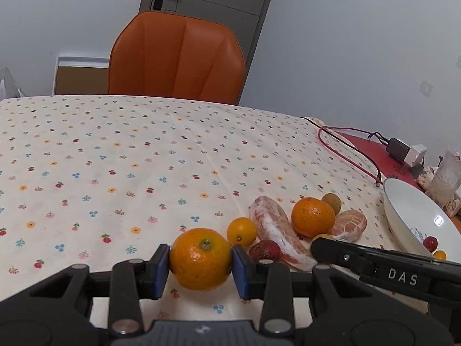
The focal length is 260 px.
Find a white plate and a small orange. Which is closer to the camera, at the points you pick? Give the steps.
White plate: at (415, 217), depth ≈ 32.3 cm
Small orange: at (200, 260), depth ≈ 13.1 cm
Depths: 13.1 < 32.3
Closer to the camera: small orange
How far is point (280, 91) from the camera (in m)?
1.523
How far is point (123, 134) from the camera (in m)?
0.320
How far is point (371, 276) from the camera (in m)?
0.139
